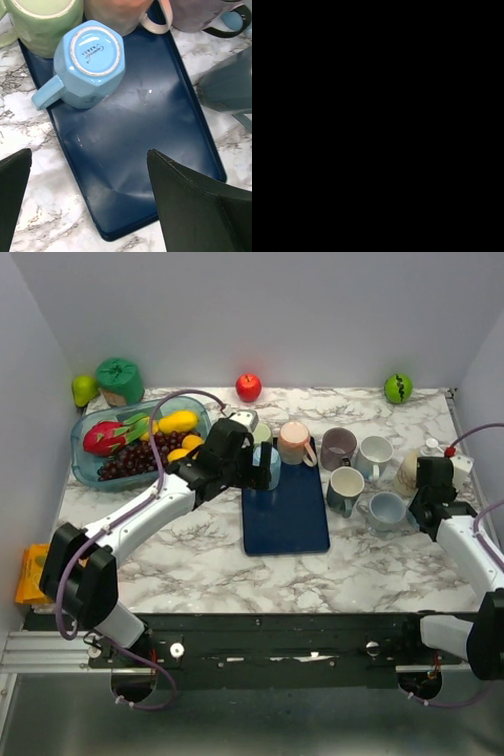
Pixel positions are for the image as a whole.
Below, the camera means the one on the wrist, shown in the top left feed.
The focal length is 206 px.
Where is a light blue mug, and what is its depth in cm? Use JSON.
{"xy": [88, 63], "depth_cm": 18.9}
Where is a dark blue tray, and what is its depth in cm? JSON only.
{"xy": [130, 150], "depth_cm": 30.8}
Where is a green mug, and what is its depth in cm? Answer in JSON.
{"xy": [41, 21], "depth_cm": 20.5}
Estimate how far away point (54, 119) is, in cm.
29.2
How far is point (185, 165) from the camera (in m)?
0.32
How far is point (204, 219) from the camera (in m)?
0.07
